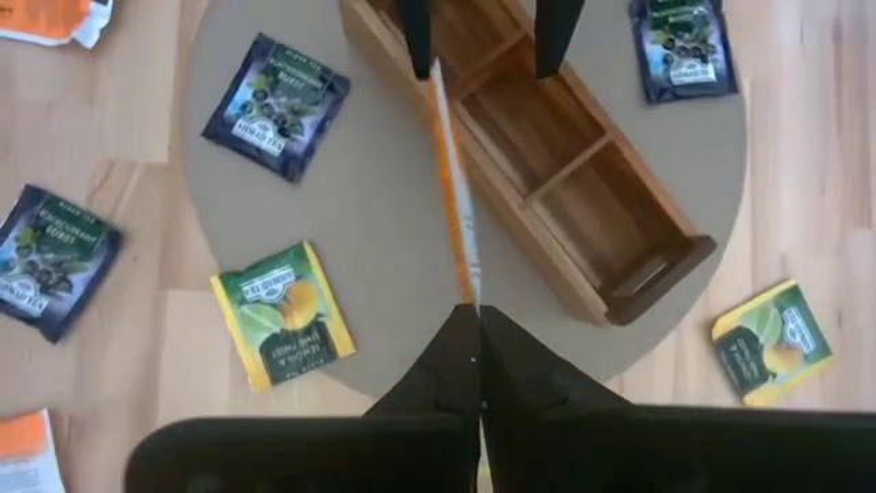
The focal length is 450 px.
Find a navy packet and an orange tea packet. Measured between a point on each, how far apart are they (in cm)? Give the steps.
Navy packet: at (271, 118), depth ≈ 27.6 cm
Orange tea packet: at (47, 22), depth ≈ 27.2 cm
Offset across the image ≈ 14.9 cm
Depth offset = 27.6 - 27.2 = 0.4 cm
Total distance = √(offset across the image² + depth offset²) = √(14.9² + 0.4²) = 14.9 cm
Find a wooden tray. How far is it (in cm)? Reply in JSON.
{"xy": [612, 244], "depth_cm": 28.9}
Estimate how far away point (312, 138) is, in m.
0.279
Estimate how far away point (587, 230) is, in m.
0.288
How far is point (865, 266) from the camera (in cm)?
31.4
